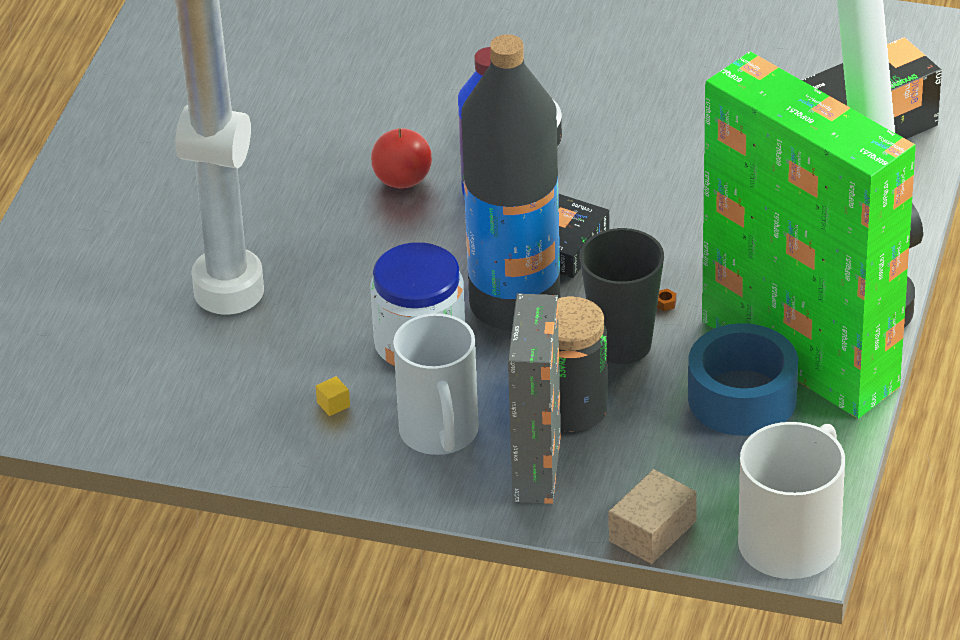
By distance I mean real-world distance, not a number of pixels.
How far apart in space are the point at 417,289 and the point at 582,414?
194 millimetres

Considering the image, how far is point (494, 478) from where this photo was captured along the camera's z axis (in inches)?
132.46

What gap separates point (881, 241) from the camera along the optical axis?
3.28m

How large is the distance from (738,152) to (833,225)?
11.6 centimetres

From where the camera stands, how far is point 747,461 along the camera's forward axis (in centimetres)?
325.3

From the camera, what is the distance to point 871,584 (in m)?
4.36

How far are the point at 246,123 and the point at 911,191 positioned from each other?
62.6 centimetres

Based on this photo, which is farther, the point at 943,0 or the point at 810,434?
the point at 943,0

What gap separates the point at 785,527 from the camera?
3.22 metres

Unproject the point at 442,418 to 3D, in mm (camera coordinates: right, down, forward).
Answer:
(-34, 90, 3359)

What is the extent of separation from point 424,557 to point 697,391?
3.553 ft

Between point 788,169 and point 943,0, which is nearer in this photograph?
point 788,169

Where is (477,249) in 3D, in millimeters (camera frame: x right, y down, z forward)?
(-2, -66, 3464)

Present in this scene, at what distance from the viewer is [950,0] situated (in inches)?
204.68

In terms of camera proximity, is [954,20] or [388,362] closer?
[388,362]

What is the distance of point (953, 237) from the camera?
482.2 centimetres

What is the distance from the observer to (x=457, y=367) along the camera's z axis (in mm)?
3325

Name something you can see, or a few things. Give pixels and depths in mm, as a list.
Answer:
- mug (436, 383): 3329 mm
- nut (668, 301): 3521 mm
